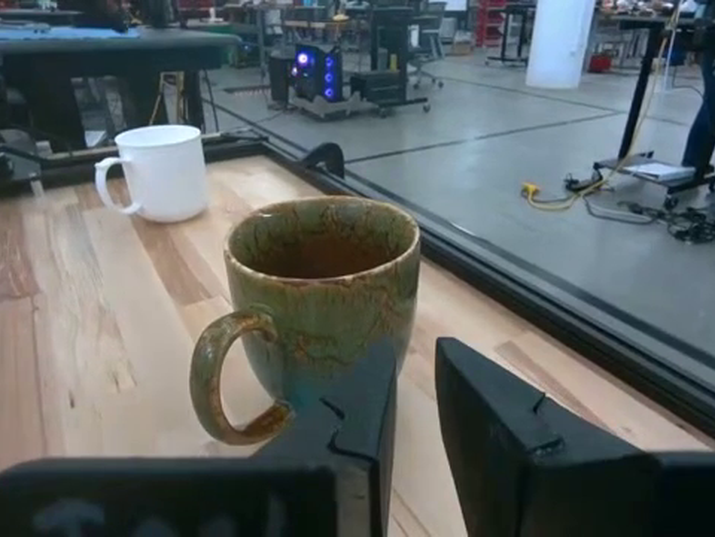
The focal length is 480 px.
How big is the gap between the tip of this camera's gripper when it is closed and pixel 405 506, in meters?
0.16

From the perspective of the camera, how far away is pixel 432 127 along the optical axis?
15.640ft

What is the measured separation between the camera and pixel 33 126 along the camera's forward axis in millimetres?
937

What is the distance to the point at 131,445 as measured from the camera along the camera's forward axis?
272mm

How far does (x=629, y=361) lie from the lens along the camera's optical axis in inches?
12.39

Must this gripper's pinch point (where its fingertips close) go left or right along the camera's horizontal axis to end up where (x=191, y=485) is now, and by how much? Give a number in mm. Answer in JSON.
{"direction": "left", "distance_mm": 25}

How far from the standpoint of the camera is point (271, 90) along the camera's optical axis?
217.54 inches

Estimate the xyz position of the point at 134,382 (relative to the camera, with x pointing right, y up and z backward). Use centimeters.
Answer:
(-14.6, -7.5, -31.7)

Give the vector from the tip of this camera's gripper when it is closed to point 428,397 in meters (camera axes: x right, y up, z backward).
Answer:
(0.032, -0.063, -0.197)

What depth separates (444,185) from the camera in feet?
11.04

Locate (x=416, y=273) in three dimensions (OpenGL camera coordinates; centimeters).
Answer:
(3.0, -0.3, -24.5)

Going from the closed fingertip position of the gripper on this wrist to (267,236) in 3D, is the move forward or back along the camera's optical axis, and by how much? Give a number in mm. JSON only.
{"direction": "forward", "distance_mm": 170}

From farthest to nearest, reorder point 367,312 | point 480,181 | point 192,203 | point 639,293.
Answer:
point 480,181
point 639,293
point 192,203
point 367,312

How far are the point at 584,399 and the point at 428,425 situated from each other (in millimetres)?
105

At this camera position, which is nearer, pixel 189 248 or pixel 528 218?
pixel 189 248

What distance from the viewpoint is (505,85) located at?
20.108 feet

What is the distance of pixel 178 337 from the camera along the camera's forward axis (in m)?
0.36

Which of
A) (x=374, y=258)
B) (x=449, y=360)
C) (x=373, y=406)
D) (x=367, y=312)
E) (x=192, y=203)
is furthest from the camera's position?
(x=192, y=203)

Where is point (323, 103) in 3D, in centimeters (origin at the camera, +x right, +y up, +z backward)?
(-34.3, 170.0, -501.0)

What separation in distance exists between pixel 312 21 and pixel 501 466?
6.04m

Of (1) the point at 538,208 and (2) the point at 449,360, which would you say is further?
(1) the point at 538,208

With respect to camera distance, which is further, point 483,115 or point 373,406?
point 483,115

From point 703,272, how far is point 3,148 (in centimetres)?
270.6

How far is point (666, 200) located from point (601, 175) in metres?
0.51

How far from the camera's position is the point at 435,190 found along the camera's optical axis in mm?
3279

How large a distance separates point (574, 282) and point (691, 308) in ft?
1.57

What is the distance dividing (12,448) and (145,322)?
0.407 feet
